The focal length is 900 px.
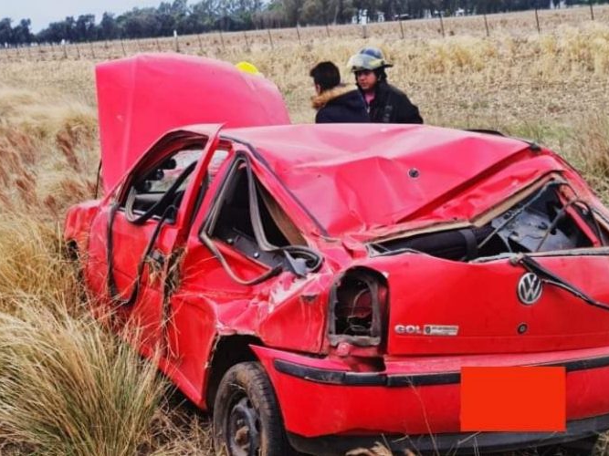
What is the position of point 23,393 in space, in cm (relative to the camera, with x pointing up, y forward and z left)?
(-74, 401, 126)

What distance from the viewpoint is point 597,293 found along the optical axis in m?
3.39

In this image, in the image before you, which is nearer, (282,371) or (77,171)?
(282,371)

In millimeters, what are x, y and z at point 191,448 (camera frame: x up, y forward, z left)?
(-991, 4055, 509)

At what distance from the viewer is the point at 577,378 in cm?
328

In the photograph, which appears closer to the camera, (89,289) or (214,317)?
(214,317)

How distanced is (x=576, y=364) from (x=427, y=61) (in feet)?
80.3

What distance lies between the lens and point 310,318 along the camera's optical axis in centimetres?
320

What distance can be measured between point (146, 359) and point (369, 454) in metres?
1.75

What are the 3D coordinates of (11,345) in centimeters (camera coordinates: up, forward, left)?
(-54, 415, 136)

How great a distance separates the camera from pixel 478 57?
25.7 meters

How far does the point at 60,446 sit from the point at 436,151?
204 cm

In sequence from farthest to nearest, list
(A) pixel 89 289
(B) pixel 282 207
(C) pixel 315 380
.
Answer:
(A) pixel 89 289, (B) pixel 282 207, (C) pixel 315 380

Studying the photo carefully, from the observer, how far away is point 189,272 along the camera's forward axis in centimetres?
409

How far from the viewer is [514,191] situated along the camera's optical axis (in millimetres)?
3728

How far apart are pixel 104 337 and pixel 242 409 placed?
1.24 m

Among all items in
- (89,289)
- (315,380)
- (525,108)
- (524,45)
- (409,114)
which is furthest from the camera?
(524,45)

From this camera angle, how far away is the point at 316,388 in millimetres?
3117

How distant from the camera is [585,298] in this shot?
131 inches

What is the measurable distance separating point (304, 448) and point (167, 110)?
509 centimetres

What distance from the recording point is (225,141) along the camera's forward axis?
434cm

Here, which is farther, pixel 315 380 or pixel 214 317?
pixel 214 317

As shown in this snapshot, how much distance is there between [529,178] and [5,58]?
68473 millimetres
